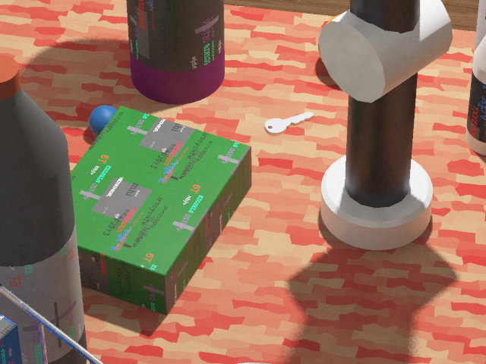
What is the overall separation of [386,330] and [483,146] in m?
0.228

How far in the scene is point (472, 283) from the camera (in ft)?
5.407

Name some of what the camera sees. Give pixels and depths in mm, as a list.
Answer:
- key (282,124): 1784 mm

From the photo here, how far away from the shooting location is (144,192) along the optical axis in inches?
65.25

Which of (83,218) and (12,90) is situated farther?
(83,218)

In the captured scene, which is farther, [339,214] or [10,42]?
[10,42]

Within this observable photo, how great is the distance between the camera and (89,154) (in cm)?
169.1

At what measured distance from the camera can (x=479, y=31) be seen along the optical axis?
1770mm

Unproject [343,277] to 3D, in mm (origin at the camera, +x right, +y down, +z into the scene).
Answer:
(85, 80, 1655)

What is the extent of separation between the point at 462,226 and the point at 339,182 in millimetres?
113

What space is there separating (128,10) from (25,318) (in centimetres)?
38.0

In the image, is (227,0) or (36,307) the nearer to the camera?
(36,307)

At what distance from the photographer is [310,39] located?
73.73 inches

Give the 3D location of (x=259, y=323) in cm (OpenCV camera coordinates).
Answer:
(1.3, 11.6, 161.8)

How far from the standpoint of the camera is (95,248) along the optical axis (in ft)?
5.289

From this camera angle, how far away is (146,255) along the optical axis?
1606 millimetres

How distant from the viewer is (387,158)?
5.326 feet

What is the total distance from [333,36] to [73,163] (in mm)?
318
